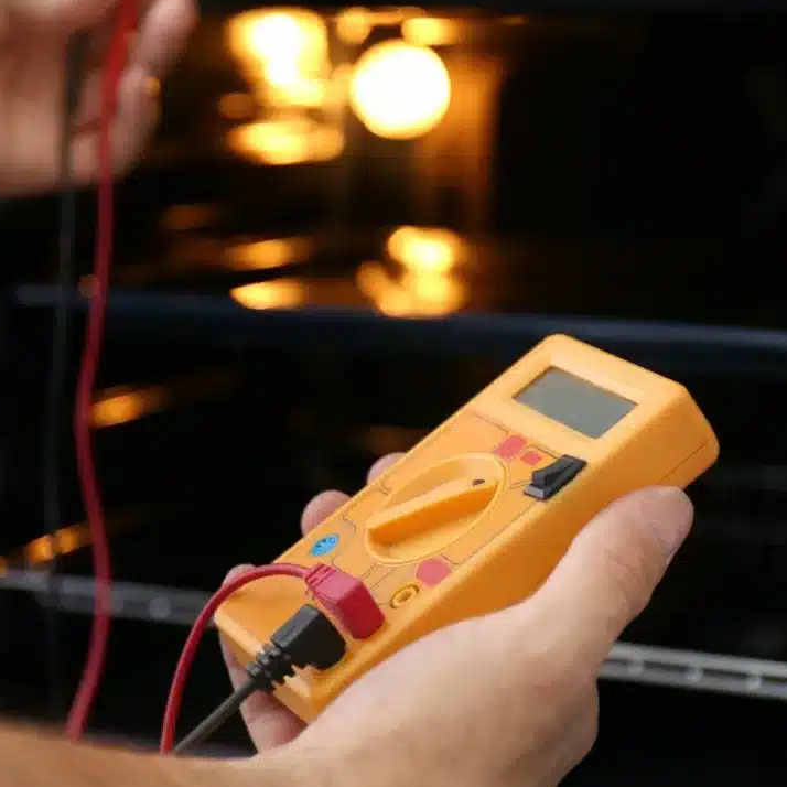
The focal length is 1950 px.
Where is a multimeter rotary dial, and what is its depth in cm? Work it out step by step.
Pixel: (434, 508)
Edges: (369, 552), (502, 463)
Span in the image = √((502 − 369)² + (552 − 463)²) = 160 px
Physical span ≈ 4.8 cm
Distance from the camera = focal length × physical span ÷ span in the image = 1950 × 4.8 ÷ 160 = 58.5 cm
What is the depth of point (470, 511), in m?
0.582
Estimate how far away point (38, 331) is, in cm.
79.3
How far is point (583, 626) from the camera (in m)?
0.522
